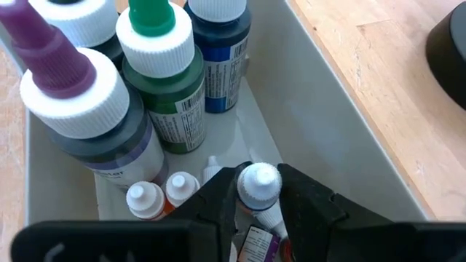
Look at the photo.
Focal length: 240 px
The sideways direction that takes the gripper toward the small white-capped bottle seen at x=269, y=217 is right.
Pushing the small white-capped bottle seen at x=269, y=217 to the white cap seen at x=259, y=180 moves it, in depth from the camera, closer
